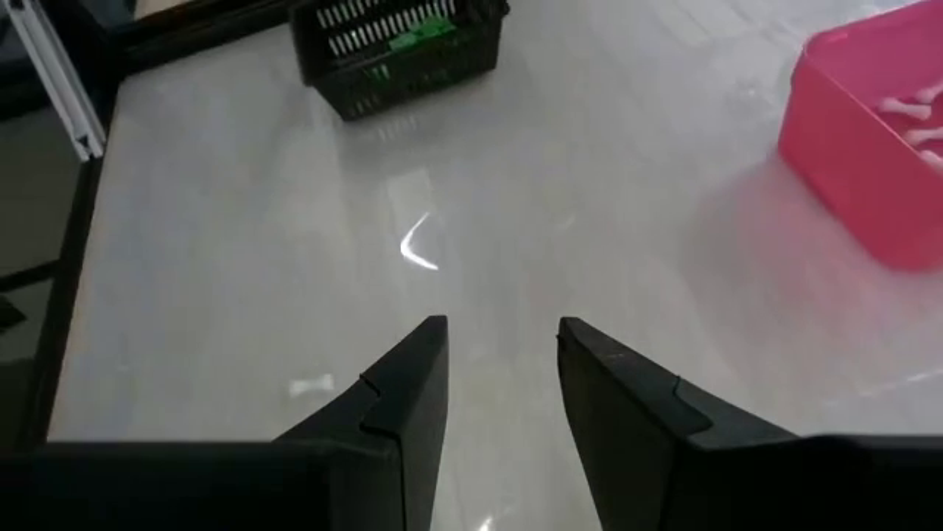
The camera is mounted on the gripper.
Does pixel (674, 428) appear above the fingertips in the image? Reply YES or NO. NO
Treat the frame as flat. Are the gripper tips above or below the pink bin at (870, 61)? Below
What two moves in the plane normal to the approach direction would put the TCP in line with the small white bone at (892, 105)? 252 mm to the right / 43 mm up
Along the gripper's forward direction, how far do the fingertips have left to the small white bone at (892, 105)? Around 216 mm
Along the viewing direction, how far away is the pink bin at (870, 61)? Around 274 mm
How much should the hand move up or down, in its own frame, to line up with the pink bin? 68 mm up
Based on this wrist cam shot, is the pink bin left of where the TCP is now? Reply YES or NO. NO
